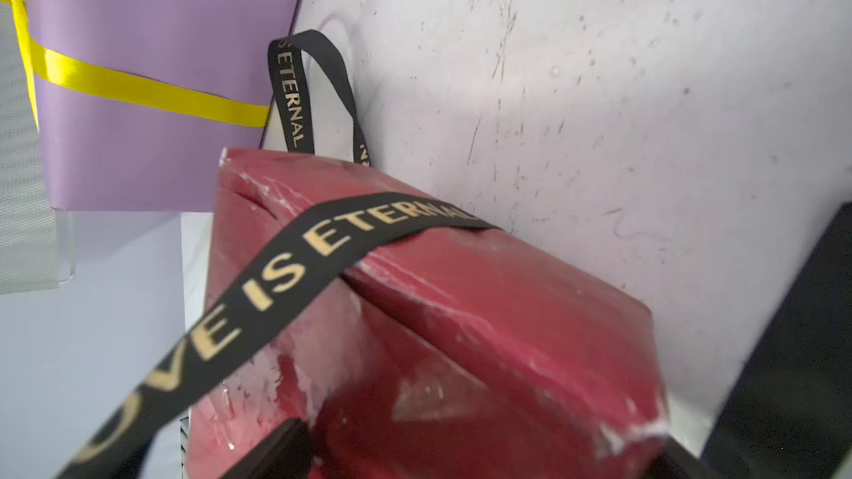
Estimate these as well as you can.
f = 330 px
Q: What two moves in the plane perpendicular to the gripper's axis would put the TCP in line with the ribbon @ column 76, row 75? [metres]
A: It's 0.247m to the left and 0.085m up.
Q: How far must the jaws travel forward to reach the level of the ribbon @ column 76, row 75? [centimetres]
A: 16.8cm ahead.
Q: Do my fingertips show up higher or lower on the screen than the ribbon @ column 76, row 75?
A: The fingertips are lower in the image.
